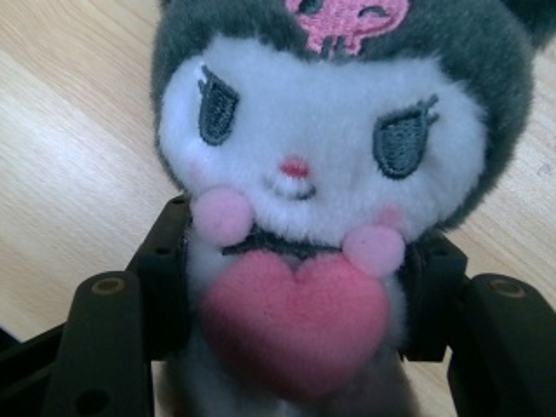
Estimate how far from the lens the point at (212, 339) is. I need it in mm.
I'd say 71 millimeters.
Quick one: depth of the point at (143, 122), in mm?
It's roughly 141 millimeters from the lens.
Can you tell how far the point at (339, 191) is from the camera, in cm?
It's about 6.4 centimeters away.
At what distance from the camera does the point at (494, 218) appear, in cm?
Around 14.7 centimeters.
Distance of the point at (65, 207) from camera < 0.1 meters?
Nope
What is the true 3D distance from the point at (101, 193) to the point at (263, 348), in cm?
My estimate is 10.6 centimeters.
